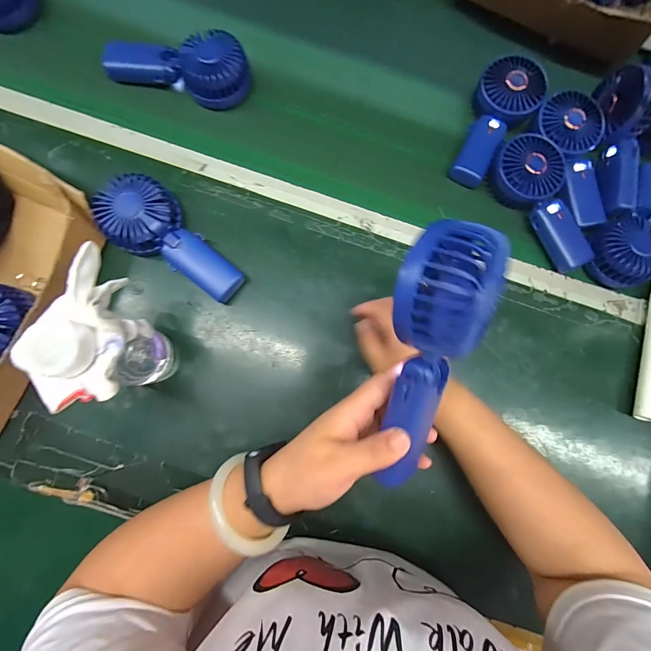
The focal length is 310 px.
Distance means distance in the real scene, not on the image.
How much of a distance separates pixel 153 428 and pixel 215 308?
15.4 cm

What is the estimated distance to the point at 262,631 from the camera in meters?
0.196

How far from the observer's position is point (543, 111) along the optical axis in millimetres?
409

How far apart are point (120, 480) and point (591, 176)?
0.687m

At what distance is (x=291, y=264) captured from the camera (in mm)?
389

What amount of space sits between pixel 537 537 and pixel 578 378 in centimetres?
20.5

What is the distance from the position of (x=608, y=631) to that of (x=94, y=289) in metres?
0.465

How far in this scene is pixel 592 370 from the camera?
39.2cm

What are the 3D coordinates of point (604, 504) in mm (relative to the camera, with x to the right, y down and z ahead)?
(338, 216, 379)

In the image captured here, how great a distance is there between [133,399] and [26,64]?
21.47 inches

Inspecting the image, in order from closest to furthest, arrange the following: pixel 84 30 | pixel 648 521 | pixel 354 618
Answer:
pixel 354 618, pixel 648 521, pixel 84 30

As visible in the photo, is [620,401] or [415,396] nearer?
[415,396]

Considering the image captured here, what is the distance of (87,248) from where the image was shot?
259mm

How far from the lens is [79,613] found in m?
0.224

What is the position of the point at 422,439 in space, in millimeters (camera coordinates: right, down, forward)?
(71, 83, 230)

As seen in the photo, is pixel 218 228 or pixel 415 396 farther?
pixel 218 228

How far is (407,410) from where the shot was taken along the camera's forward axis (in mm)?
209

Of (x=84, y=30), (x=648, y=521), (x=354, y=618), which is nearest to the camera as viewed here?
(x=354, y=618)

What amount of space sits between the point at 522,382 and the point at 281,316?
30.9cm

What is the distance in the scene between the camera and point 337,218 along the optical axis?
40.8cm

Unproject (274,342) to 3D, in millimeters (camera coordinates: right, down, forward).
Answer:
(-61, 21, 381)

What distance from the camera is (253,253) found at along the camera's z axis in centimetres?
39.4

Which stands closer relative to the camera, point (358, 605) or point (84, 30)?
point (358, 605)
